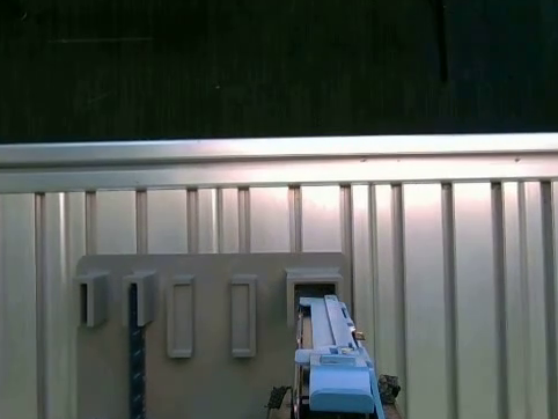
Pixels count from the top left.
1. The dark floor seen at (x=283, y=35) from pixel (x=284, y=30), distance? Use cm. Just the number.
1.2
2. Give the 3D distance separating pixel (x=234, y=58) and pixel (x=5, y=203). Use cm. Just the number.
91.8
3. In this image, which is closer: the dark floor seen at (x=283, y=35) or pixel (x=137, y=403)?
pixel (x=137, y=403)
